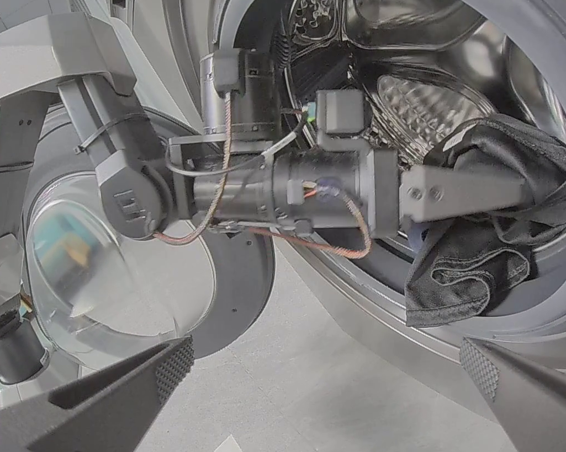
Point (206, 411) is it farther from camera than point (448, 376)?
yes
Please tell me the depth of point (487, 332) as seen from the camera.
The depth is 19.2 centimetres.
How much is the distance from point (277, 439) to point (168, 253)?
Best guess: 46.9 centimetres.
Less than 100 centimetres between the lens and point (311, 353)?
yes
need distance point (487, 332) to point (311, 353)
54.4 centimetres or so.
